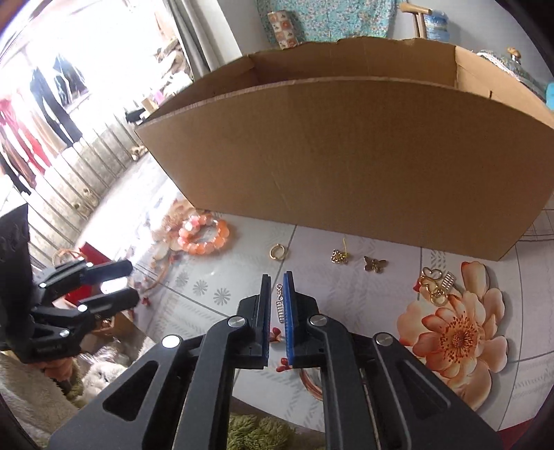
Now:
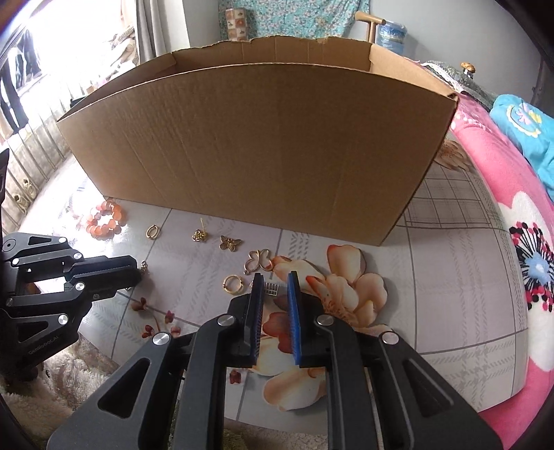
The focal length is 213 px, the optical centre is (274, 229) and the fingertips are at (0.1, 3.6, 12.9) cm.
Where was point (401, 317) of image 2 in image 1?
[513, 328]
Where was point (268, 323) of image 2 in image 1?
[417, 344]
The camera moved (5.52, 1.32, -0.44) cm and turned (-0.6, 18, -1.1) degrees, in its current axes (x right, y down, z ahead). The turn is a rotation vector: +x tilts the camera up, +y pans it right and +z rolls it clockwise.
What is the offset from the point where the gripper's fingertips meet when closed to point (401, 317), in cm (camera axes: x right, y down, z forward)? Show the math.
In image 1: (513, 328)
Lens distortion: too large to triangulate
Depth ≈ 11.0 cm
Right of the camera ≈ 8.1 cm
Down from the camera ≈ 5.6 cm
Offset = (right, down, depth) − fingertips = (8.1, 5.6, 11.0) − (0.1, 3.6, 12.9) = (8.0, 2.0, -1.9) cm
Would closing now pinch that exact spot? no
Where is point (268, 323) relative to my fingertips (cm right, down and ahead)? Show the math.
In image 1: (417, 344)
Lens distortion: too large to triangulate
Depth ≈ 11.8 cm
Right of the camera ≈ -0.4 cm
Down from the camera ≈ 5.7 cm
Offset = (right, down, depth) − fingertips = (-0.4, 5.7, 11.8) − (0.1, 3.6, 12.9) = (-0.5, 2.1, -1.1) cm
Would closing now pinch that exact spot? maybe
